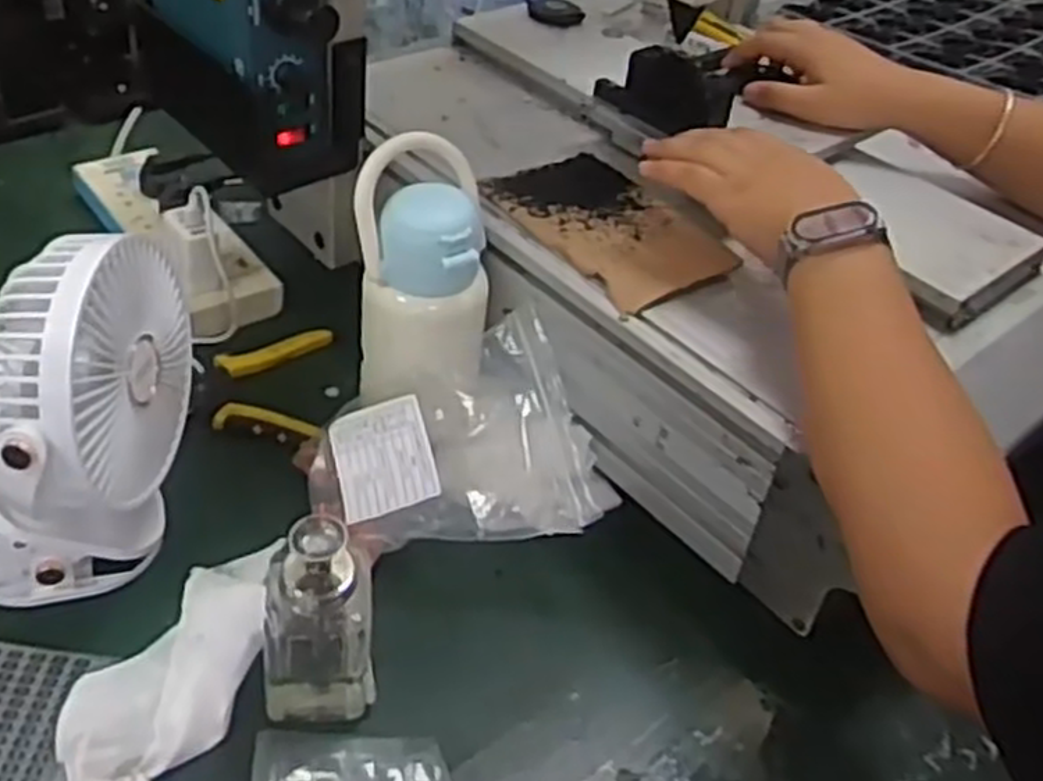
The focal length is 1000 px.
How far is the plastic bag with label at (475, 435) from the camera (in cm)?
63.5
